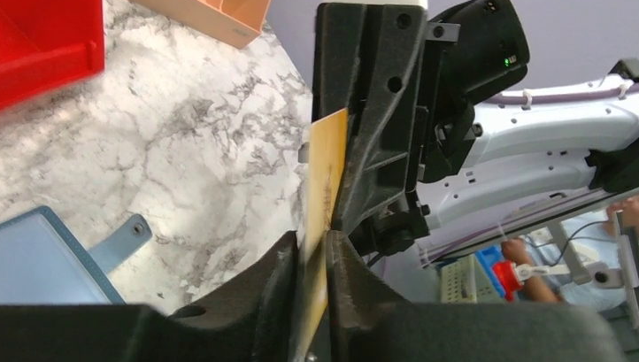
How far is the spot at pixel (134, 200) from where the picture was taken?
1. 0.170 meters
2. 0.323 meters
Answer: 2
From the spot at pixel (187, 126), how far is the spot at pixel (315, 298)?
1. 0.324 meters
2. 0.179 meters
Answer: 1
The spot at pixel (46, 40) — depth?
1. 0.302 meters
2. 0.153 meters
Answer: 1
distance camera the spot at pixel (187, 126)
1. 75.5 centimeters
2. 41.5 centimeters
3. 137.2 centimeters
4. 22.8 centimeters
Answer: 2
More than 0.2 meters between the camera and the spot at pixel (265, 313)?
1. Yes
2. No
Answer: 2
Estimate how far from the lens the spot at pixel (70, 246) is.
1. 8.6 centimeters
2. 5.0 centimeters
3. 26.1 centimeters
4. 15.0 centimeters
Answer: 3
